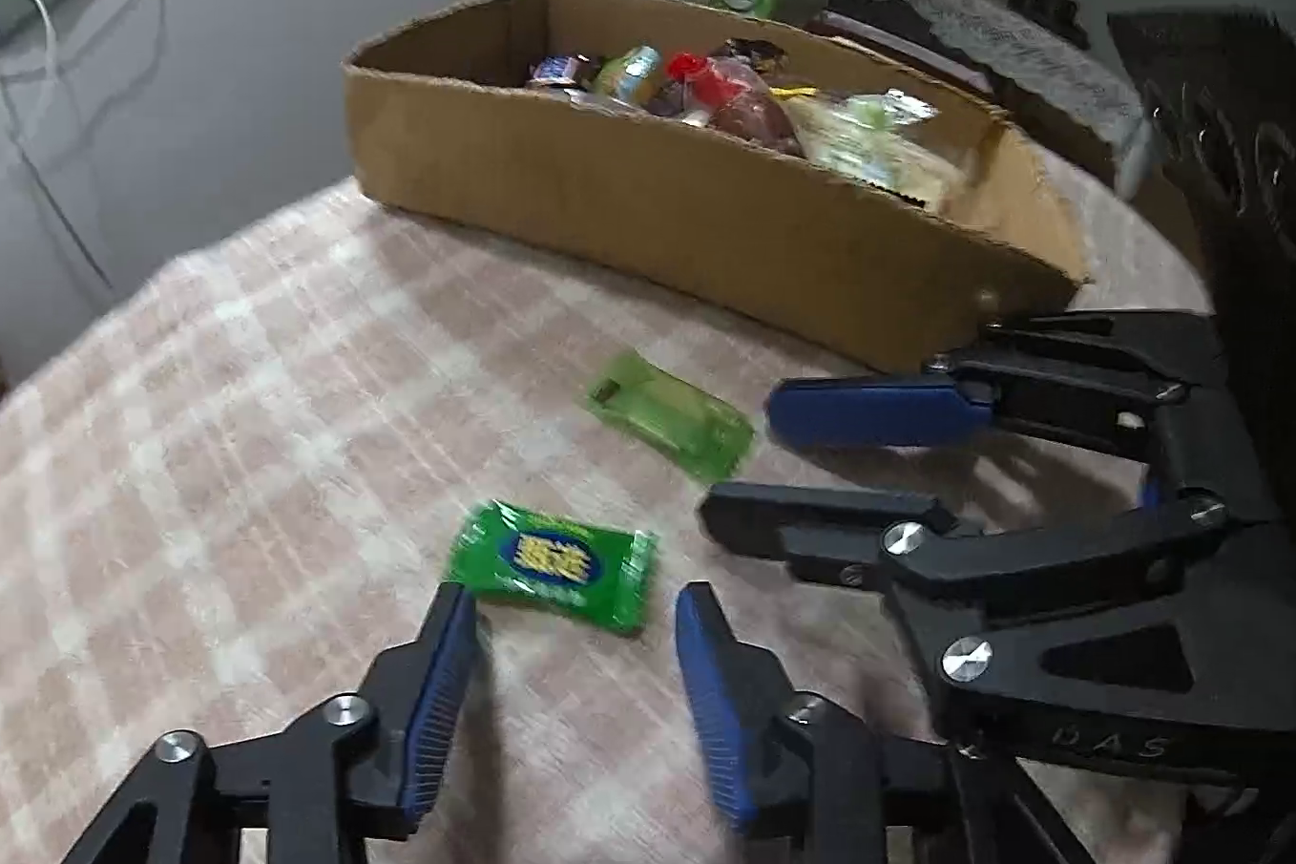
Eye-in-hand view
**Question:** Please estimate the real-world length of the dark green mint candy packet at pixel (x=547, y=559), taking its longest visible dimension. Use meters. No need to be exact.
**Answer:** Approximately 0.05 meters.

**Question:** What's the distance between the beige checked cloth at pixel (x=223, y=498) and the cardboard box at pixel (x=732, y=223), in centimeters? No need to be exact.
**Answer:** Approximately 16 centimeters.

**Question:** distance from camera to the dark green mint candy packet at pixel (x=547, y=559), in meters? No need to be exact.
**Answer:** Approximately 0.13 meters.

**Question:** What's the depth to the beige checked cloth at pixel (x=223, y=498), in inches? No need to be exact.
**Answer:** Approximately 6 inches.

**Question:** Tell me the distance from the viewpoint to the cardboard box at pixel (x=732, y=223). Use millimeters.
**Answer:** Approximately 150 millimeters.

